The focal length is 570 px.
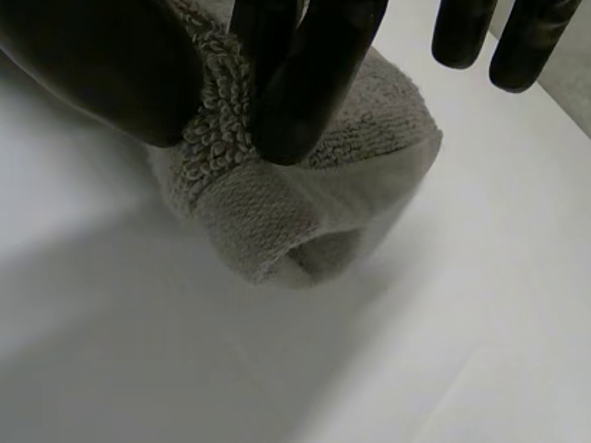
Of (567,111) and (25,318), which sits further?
(567,111)

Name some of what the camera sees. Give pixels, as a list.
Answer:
- towel [296,214]

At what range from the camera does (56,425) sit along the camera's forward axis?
0.14 meters

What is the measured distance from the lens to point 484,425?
0.773ft

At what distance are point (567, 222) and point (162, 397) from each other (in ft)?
1.14

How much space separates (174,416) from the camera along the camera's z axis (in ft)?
0.52

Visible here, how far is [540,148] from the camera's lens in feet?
1.54

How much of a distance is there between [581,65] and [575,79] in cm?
1.5

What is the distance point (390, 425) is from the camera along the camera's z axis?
0.680ft

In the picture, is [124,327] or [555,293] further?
[555,293]

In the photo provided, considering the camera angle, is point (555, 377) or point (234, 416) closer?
point (234, 416)

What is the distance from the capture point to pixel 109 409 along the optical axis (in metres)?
0.15

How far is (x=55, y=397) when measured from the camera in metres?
0.14

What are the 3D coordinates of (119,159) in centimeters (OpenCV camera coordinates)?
(-5.9, -2.1, 18.8)

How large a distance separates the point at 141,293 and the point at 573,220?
356 mm

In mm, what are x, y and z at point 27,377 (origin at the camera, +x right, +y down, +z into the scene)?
(-67, 39, 141)

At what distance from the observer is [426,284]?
26.3 centimetres
